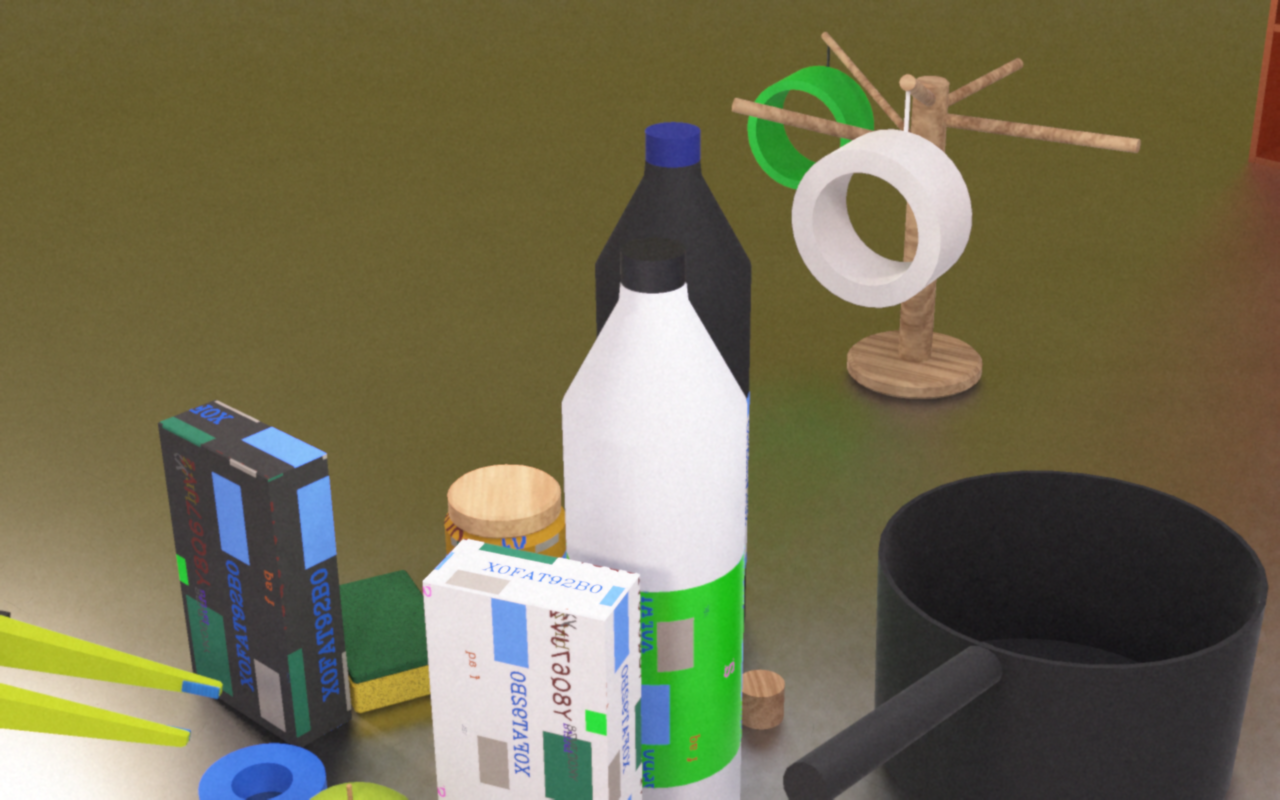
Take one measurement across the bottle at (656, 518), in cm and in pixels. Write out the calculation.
Actual size ≈ 8.5 cm
Endpoints: (566, 518), (744, 518)
Size in pixels = 744 - 566 = 178 px
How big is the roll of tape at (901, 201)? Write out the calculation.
Actual size ≈ 11.6 cm
Endpoints: (810, 270), (952, 163)
Size in pixels = √((952 - 810)² + (270 - 163)²) = 178 px
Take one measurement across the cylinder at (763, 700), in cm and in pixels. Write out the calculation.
Actual size ≈ 3.2 cm
Endpoints: (763, 670), (763, 728)
Size in pixels = 728 - 670 = 58 px
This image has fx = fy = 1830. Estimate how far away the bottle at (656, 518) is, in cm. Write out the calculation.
Depth = focal length · actual size / size in pixels = 1830 · 8.5 / 178 = 87.4 cm
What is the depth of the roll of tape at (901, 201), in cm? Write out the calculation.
Depth = focal length · actual size / size in pixels = 1830 · 11.6 / 178 = 119.3 cm
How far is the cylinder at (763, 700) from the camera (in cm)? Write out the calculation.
Depth = focal length · actual size / size in pixels = 1830 · 3.2 / 58 = 101.0 cm
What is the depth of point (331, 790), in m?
0.873
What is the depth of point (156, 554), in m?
1.203
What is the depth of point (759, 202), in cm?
179.8
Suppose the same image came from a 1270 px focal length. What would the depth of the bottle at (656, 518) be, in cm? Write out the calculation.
Depth = focal length · actual size / size in pixels = 1270 · 8.5 / 178 = 60.6 cm
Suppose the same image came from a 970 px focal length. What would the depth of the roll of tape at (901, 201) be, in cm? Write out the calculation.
Depth = focal length · actual size / size in pixels = 970 · 11.6 / 178 = 63.2 cm
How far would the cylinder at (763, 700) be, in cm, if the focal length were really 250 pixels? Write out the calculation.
Depth = focal length · actual size / size in pixels = 250 · 3.2 / 58 = 13.8 cm
